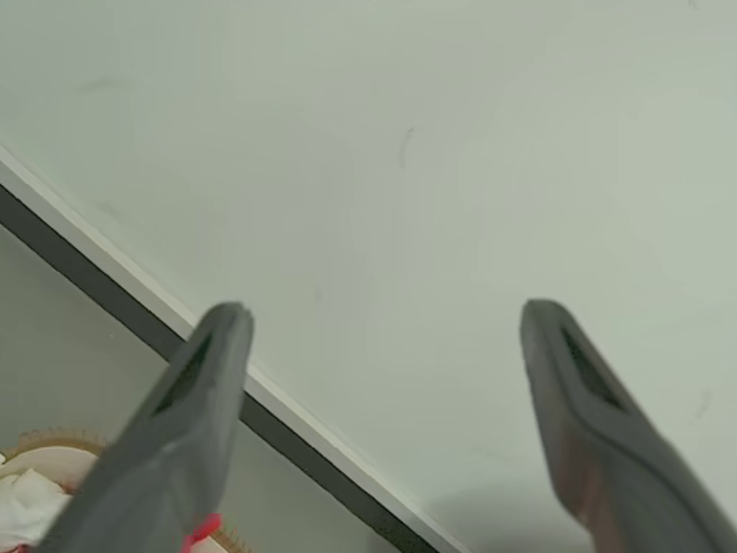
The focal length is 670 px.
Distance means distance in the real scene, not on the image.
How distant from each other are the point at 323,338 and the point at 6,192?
1.131 ft

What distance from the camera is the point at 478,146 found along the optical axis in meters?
0.58

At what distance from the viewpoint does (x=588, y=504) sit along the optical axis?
7.9 centimetres

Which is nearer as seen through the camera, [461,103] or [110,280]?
[461,103]

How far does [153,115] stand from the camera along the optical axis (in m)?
0.59

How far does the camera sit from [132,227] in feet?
2.17

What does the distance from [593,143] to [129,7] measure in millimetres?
401

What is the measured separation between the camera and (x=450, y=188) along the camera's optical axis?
60.1cm

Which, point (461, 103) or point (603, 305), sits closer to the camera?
point (461, 103)

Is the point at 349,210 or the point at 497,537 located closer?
the point at 349,210

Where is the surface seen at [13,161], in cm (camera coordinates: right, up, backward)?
(-33.6, 10.9, -63.1)

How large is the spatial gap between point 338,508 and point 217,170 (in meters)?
0.46

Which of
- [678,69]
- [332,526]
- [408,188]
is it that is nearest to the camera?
[678,69]

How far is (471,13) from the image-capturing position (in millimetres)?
519

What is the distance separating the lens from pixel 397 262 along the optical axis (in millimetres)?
650

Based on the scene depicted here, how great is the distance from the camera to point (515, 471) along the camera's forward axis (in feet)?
2.60

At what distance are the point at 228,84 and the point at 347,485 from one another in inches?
19.78

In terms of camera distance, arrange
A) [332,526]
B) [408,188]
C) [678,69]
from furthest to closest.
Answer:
[332,526], [408,188], [678,69]

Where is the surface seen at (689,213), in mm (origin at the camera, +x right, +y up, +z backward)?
(285, 56, -590)

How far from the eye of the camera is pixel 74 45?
566 mm

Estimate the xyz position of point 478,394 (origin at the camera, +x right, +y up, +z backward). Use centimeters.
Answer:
(12.1, -12.9, -73.3)

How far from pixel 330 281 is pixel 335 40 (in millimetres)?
237

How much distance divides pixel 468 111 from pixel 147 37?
0.904 feet
